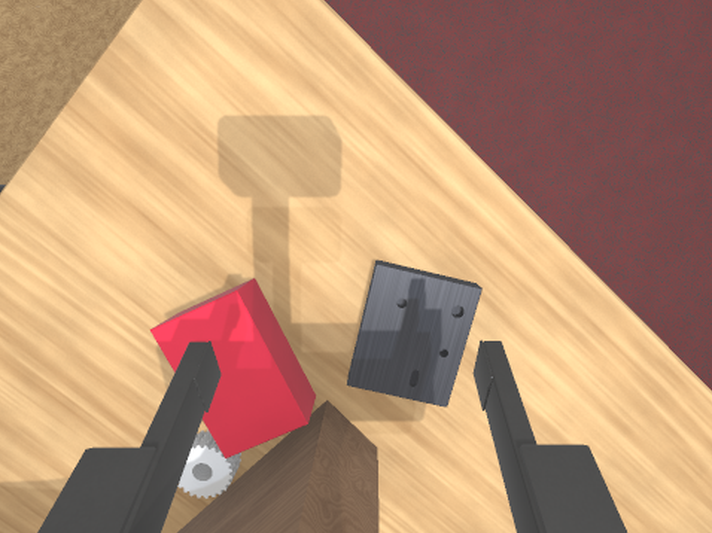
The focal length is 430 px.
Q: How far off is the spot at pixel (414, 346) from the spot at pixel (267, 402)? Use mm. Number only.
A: 83
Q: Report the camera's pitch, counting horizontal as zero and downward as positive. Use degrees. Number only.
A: 81
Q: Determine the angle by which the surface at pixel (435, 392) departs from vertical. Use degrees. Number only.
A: 90
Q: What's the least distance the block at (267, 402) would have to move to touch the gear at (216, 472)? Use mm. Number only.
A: 11
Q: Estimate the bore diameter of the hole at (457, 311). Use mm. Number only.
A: 7
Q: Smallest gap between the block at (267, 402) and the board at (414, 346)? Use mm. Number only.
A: 23
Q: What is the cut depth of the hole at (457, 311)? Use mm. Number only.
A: 7
